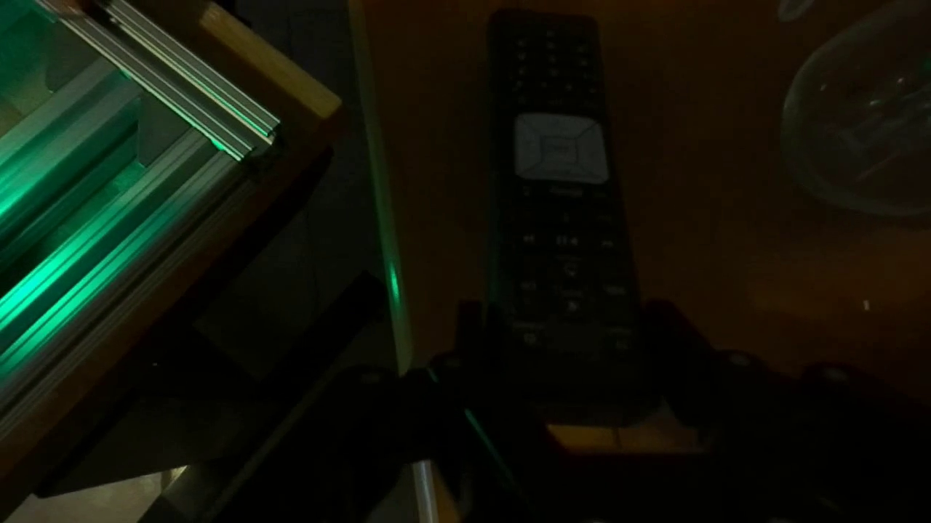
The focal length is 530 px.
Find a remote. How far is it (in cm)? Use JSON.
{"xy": [564, 296], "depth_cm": 15.1}
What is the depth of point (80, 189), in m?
0.326
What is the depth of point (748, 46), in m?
0.285
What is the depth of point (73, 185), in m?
0.322
